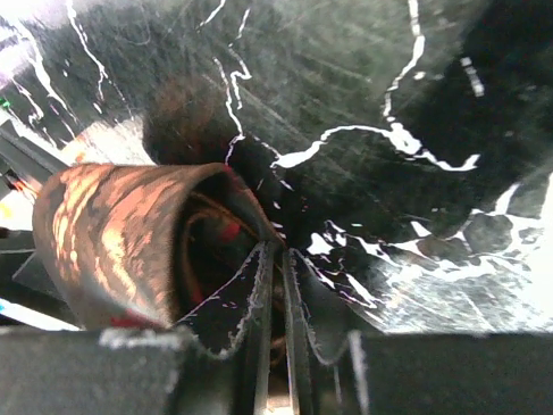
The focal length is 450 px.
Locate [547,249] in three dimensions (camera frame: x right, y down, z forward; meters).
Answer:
(0.048, 0.007, 0.078)

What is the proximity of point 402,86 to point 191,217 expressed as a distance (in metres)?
0.070

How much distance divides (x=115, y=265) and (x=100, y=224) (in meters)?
0.013

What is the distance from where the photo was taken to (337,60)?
0.243 feet

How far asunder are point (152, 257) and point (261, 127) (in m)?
0.043

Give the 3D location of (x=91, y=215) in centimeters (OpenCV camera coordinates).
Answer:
(-5.4, 0.2, 13.0)

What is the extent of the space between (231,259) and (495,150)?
87 millimetres

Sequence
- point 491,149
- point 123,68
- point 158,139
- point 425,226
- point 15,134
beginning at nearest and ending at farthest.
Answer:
point 491,149, point 425,226, point 123,68, point 158,139, point 15,134

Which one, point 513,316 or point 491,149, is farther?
point 513,316

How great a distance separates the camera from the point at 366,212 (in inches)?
4.09

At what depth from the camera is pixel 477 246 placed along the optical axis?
0.089m

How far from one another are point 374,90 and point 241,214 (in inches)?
2.64

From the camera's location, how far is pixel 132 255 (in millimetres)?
117

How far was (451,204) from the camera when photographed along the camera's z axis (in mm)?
84

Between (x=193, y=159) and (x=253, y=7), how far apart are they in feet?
0.236

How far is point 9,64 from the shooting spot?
18.2 centimetres

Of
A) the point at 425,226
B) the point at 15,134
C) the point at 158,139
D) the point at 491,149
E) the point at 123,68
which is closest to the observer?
the point at 491,149

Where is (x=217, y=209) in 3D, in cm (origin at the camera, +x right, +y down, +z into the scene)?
(-1.7, 0.1, 12.8)

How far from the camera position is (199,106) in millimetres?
114

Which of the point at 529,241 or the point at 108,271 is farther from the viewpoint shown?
the point at 108,271

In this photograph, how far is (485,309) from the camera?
0.344ft

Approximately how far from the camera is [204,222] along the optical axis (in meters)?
0.127

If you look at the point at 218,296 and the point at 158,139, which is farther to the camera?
the point at 158,139
